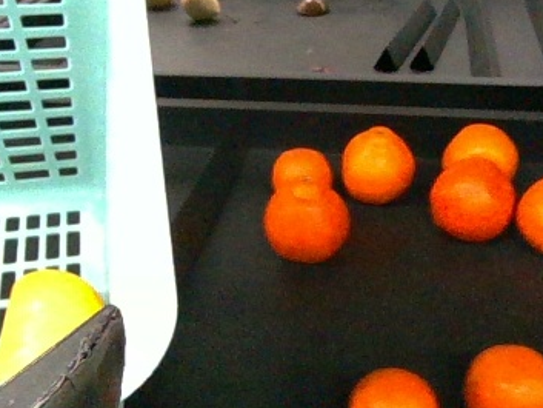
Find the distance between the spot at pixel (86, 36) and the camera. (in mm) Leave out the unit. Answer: 380
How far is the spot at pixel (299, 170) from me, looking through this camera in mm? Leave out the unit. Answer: 688
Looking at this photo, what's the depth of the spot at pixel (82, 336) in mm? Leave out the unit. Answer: 92
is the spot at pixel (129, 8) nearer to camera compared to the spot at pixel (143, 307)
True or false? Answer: False
